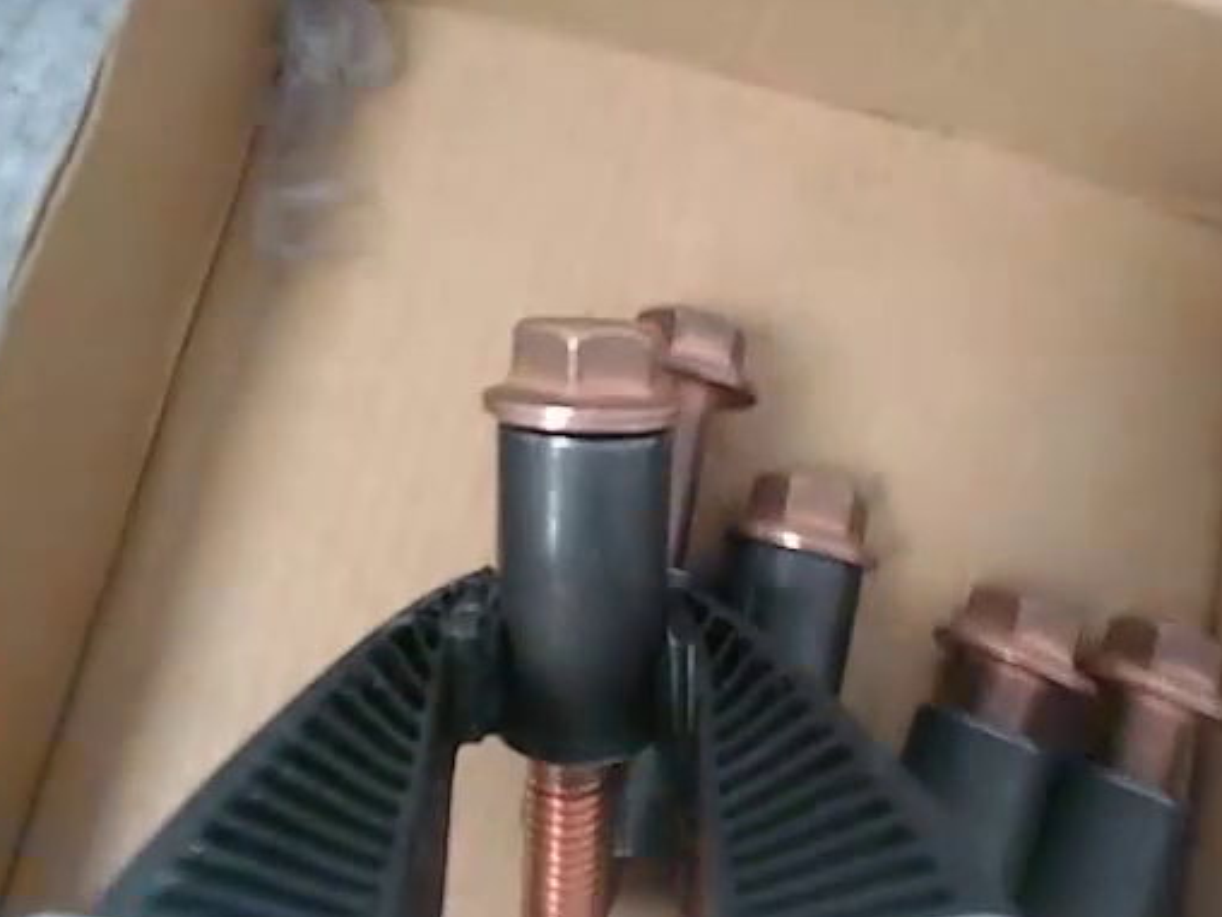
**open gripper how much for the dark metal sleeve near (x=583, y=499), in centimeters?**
1.8 cm

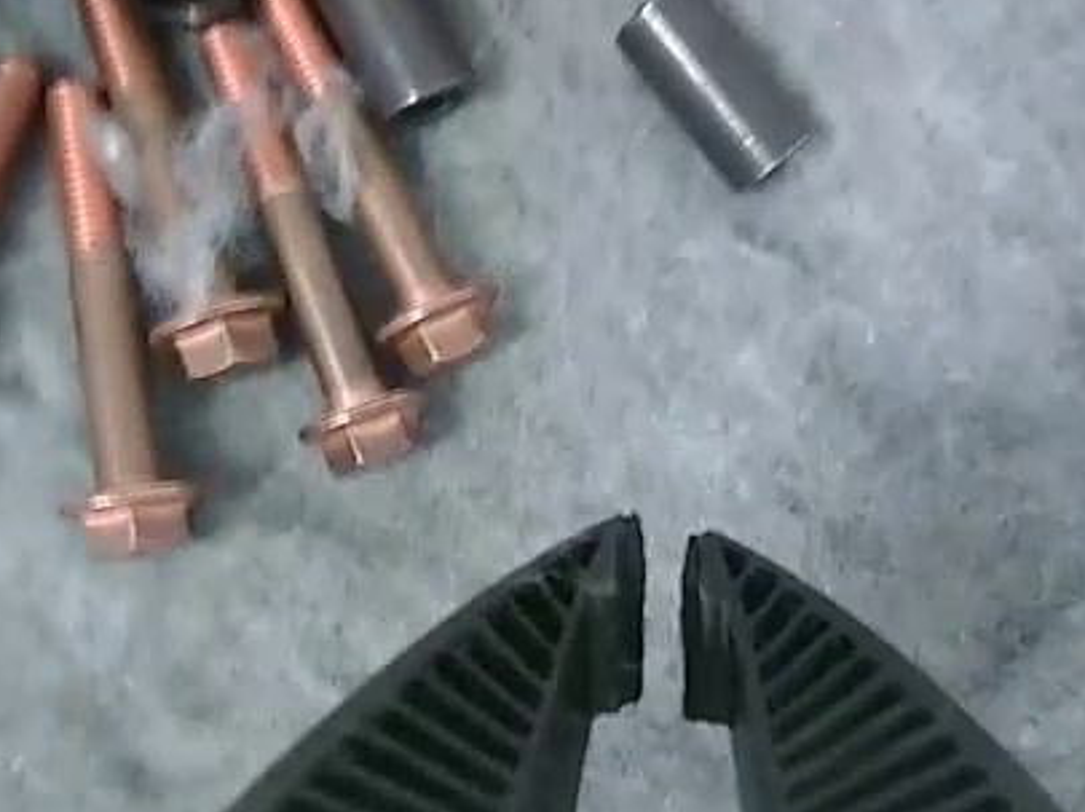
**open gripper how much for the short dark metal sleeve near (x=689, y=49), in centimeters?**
2.0 cm

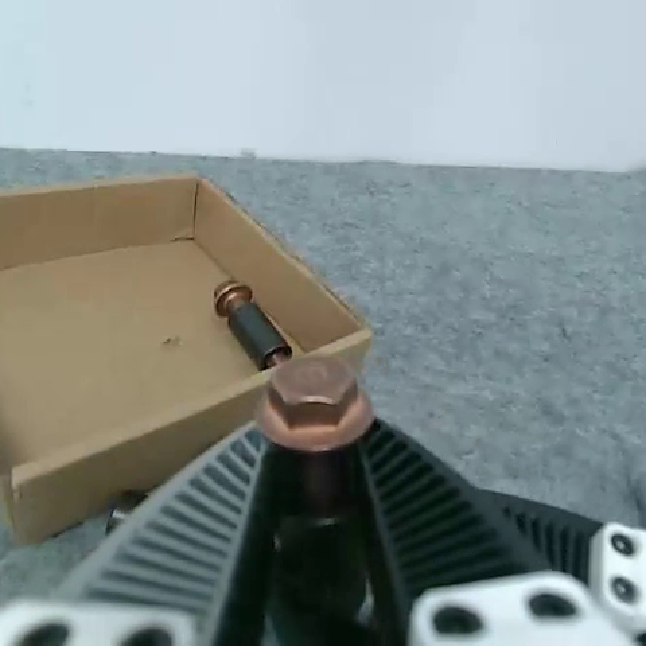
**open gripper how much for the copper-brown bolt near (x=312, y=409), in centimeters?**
2.0 cm

